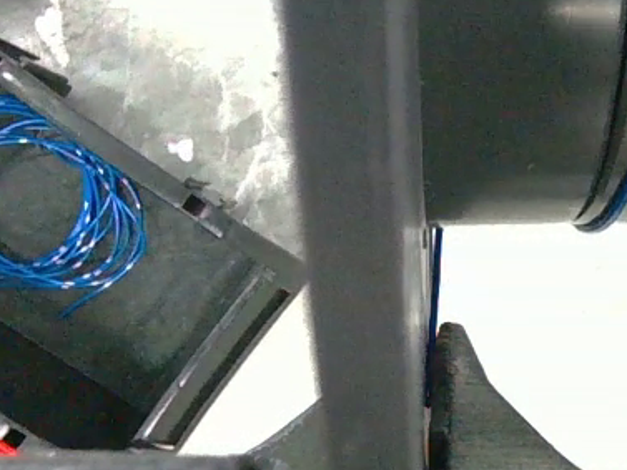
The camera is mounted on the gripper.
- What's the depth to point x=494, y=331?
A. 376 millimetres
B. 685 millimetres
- A
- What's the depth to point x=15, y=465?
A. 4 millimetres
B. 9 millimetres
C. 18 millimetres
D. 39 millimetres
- D
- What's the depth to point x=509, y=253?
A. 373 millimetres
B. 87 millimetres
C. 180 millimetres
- A
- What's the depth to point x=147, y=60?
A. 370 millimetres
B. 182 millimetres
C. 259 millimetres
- A
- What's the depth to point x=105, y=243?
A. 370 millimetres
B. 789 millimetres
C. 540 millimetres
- A
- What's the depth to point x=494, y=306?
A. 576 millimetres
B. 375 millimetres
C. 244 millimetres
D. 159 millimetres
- B
